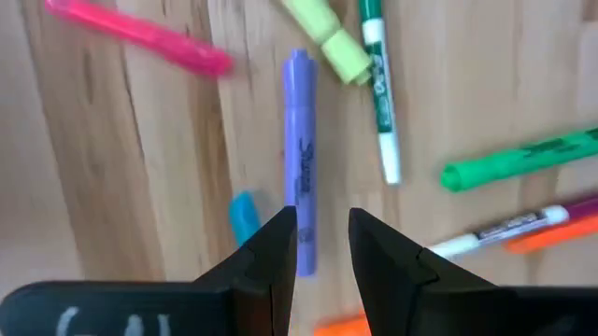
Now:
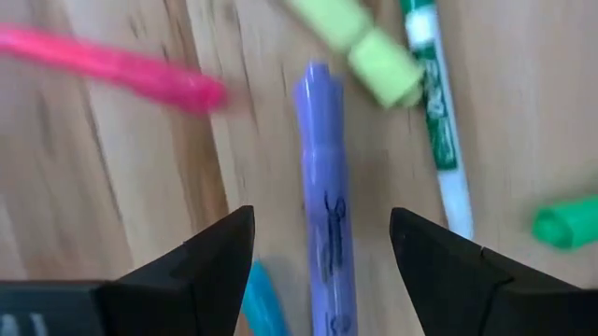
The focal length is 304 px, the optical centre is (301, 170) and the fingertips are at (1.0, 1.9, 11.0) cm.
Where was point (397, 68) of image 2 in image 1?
[354, 58]
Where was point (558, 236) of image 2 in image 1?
[453, 184]
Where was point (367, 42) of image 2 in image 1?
[335, 38]
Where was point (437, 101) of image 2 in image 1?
[380, 84]
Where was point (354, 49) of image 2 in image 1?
[326, 42]
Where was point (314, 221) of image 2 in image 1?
[290, 160]
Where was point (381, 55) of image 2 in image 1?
[344, 48]
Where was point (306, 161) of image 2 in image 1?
[287, 118]
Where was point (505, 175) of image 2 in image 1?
[425, 140]
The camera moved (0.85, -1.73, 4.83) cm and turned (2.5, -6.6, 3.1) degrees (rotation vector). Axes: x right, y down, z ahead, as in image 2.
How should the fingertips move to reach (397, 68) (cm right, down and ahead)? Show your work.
In image 1: (354, 58)
Lens distortion: small
Corrected for the turn = (354, 58) rotated by (-2.5, 6.6, -3.1) degrees = (384, 66)
Disparity in x = 384 - 397 = -13 px
Pixels from centre = 384 - 301 = 83 px
Depth = (focal length * move right - pixels from centre * move ahead) / disparity = (304 * 0.85 - 83 * 4.83) / (-13) = (258.4 - 400.89) / (-13) = -142.49 / (-13) = 11.0 cm
Right of the camera = (x - centre x) * depth / focal length = (397 - 301) * 11.0 / 304 = 3.5 cm
Down from the camera = (y - centre y) * depth / focal length = (68 - 170) * 11.0 / 304 = -3.7 cm
Offset = (right, down, depth) - fingertips = (3.5, -3.7, 11.0) - (1.0, 1.9, 11.0) = (2.5, -5.6, 0.0) cm
Between the fingers? no
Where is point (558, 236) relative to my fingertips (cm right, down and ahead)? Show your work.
In image 1: (453, 184)
Lens distortion: small
Corrected for the turn = (453, 184) rotated by (-2.5, 6.6, -3.1) degrees = (501, 189)
Disparity in x = 501 - 558 = -57 px
Pixels from centre = 501 - 301 = 200 px
Depth = (focal length * move right - pixels from centre * move ahead) / disparity = (304 * 0.85 - 200 * 4.83) / (-57) = (258.4 - 966) / (-57) = -707.6 / (-57) = 12.4 cm
Right of the camera: about 10.7 cm
Down from the camera: about 2.7 cm
Offset = (right, down, depth) - fingertips = (10.7, 2.7, 12.4) - (1.0, 1.9, 11.0) = (9.7, 0.8, 1.4) cm
Between the fingers? no
